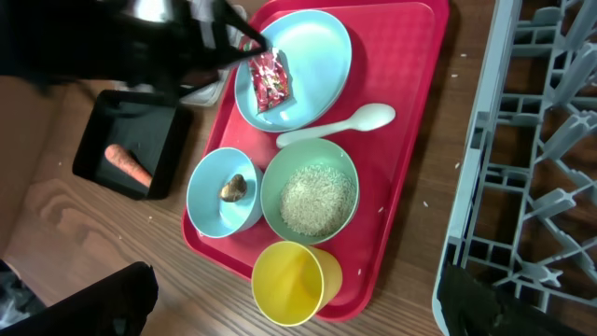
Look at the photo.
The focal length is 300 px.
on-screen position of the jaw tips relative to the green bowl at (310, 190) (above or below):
below
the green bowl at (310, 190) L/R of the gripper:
right
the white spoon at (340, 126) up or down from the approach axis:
down
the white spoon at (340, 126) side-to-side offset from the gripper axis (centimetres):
right 5.5
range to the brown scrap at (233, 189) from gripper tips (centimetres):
31.4
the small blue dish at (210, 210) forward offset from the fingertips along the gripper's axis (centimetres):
29.6
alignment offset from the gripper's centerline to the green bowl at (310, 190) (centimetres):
right 1.6; down 10.8
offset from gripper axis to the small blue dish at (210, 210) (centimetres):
left 12.4; down 16.5
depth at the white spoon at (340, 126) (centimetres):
37.8
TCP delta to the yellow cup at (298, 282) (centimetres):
right 0.2; down 18.9; forward 18.6
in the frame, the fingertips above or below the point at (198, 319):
above
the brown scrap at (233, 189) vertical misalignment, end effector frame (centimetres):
down 12.1
